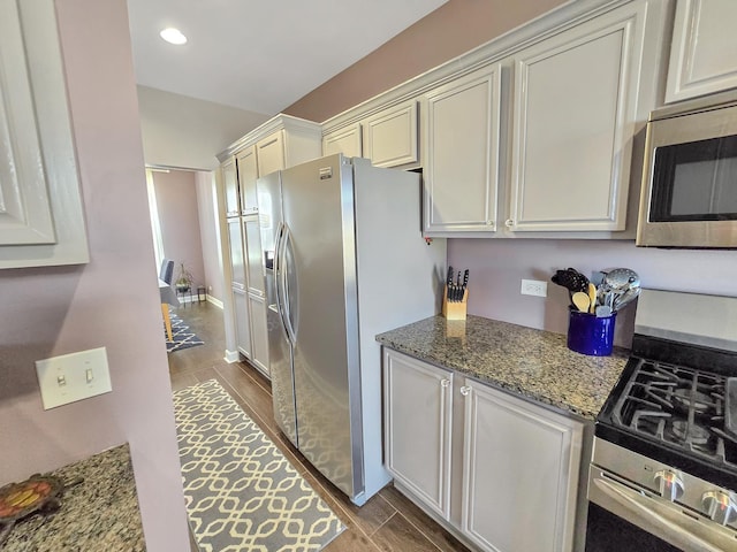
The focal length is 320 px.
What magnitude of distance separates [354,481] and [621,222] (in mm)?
1735

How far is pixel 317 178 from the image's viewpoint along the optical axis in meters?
1.58

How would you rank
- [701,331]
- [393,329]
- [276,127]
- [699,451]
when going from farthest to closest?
[276,127] > [393,329] > [701,331] > [699,451]

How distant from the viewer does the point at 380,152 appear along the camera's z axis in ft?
6.46

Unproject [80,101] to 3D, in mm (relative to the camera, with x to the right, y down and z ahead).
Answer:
(-667, -404, 729)

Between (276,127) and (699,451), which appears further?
(276,127)

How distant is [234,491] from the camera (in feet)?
6.15

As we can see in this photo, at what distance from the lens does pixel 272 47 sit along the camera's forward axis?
227 cm

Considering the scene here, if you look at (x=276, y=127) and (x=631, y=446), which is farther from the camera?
(x=276, y=127)

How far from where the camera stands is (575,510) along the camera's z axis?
1.06m

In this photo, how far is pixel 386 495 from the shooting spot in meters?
1.81

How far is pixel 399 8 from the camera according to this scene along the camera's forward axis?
1912 mm

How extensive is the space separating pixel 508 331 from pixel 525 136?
38.4 inches

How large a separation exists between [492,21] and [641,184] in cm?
127

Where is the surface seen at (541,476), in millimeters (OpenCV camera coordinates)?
(622, 722, 1133)

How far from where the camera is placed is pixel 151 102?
2.81 metres

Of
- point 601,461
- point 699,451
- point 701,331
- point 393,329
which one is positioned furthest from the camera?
point 393,329

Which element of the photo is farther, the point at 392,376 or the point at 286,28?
the point at 286,28

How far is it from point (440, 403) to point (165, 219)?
6914 mm

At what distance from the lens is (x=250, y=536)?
1593 millimetres

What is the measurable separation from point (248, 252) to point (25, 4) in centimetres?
255

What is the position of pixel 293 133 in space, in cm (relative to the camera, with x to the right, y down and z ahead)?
(-56, -106, 235)

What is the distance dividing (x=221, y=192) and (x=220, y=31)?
1565 mm
